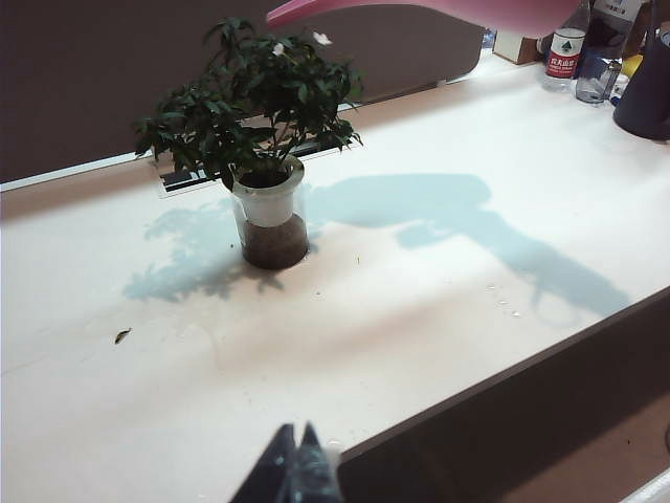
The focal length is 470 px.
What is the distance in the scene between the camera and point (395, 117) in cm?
106.3

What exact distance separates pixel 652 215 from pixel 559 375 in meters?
0.682

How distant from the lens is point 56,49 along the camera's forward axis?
74.6 centimetres

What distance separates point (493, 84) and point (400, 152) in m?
0.416

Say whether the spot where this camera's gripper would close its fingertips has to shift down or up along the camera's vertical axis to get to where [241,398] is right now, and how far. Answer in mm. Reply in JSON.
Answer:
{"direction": "down", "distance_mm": 128}

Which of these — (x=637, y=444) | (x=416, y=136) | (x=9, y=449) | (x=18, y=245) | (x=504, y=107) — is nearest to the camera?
(x=9, y=449)

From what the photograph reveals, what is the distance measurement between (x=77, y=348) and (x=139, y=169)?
0.423 meters

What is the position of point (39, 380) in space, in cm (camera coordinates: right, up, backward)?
(-36.0, -15.1, -56.3)

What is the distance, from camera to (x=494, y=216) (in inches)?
31.07

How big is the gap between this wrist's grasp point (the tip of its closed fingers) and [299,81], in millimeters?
445

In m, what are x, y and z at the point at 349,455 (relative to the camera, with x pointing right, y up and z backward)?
(0.005, -0.211, -0.498)

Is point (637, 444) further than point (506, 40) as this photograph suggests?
No

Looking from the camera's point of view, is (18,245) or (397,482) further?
(397,482)

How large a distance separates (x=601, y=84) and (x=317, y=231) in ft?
2.541

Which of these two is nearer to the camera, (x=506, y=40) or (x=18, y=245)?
(x=18, y=245)

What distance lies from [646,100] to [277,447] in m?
1.103

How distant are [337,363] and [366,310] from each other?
0.302ft

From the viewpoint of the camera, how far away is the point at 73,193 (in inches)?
33.65

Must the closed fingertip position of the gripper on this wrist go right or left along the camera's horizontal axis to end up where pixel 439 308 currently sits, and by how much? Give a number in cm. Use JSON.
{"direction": "right", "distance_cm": 13.8}

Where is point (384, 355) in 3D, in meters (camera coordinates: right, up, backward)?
(0.050, -0.127, -0.583)

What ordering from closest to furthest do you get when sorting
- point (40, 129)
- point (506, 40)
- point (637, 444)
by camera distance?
point (40, 129) < point (637, 444) < point (506, 40)

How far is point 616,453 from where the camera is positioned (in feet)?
3.832

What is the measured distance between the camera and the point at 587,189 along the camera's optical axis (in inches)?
33.24

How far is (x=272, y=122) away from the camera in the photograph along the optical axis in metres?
0.540

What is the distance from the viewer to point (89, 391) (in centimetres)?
55.2

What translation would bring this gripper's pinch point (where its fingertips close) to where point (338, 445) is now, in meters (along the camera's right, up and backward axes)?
(0.004, -0.165, -0.405)

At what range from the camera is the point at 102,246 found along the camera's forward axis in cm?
74.3
